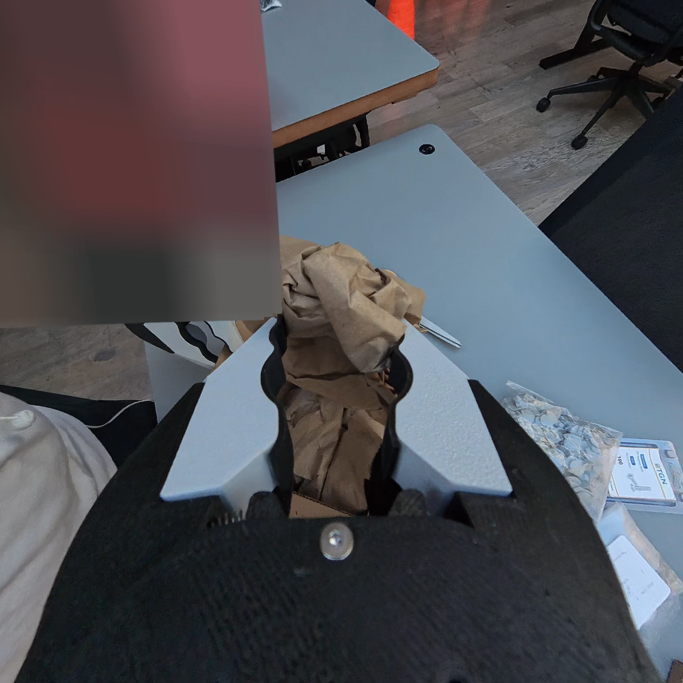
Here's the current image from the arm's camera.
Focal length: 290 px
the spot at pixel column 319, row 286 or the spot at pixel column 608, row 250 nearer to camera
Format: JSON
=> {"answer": "spot at pixel column 319, row 286"}
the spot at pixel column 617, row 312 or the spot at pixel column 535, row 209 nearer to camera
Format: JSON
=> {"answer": "spot at pixel column 617, row 312"}
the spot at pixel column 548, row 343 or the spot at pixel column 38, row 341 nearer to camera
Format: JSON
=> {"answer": "spot at pixel column 548, row 343"}
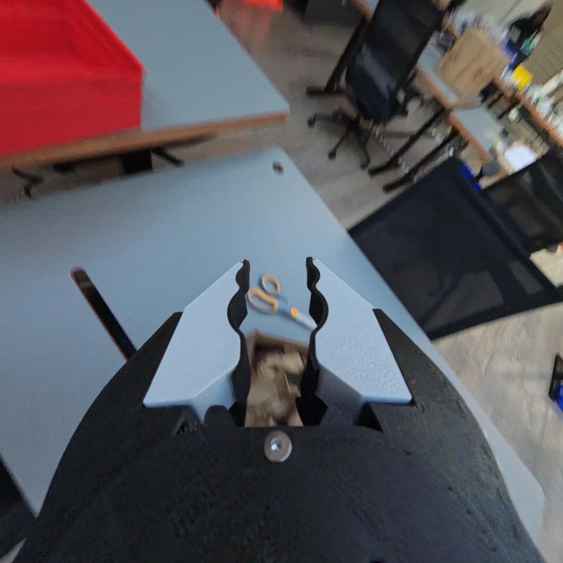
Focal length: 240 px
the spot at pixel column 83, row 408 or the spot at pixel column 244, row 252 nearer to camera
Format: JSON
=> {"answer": "spot at pixel column 83, row 408"}
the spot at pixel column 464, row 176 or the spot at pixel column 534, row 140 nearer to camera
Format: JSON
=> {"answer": "spot at pixel column 464, row 176"}
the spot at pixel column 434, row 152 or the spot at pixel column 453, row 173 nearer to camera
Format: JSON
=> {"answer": "spot at pixel column 453, row 173"}
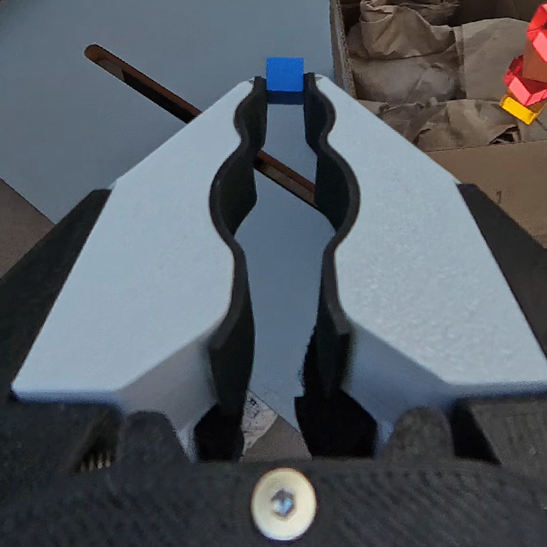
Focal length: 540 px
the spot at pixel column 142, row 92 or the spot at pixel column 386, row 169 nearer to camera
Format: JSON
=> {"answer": "spot at pixel column 386, row 169"}
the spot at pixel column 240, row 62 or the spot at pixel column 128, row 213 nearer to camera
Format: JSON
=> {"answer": "spot at pixel column 128, row 213"}
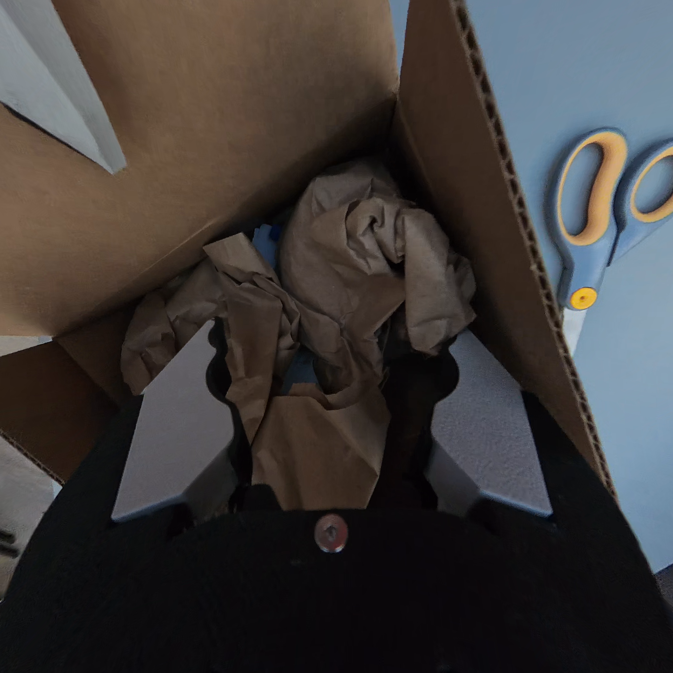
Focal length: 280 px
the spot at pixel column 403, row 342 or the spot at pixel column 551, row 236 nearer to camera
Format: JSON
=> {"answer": "spot at pixel column 403, row 342"}
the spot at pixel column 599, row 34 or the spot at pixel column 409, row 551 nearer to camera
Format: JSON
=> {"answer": "spot at pixel column 409, row 551"}
